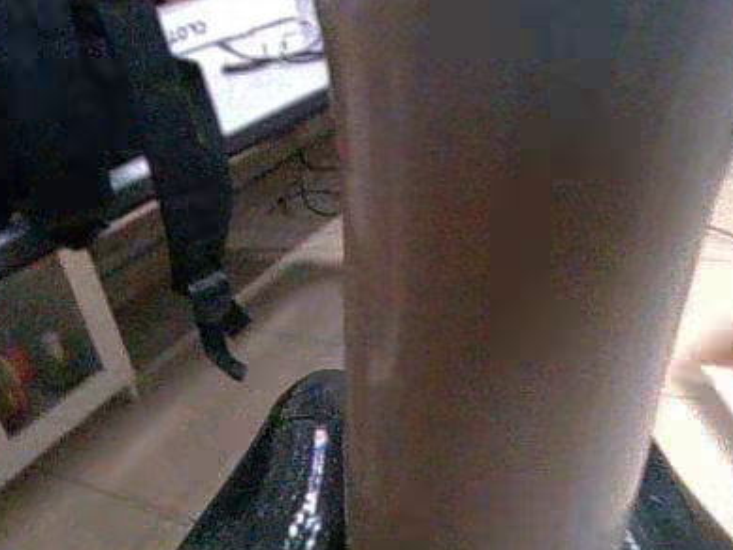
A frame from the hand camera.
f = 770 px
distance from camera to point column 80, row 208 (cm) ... 46.9
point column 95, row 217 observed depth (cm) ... 48.9
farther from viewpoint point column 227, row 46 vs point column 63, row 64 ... point column 227, row 46
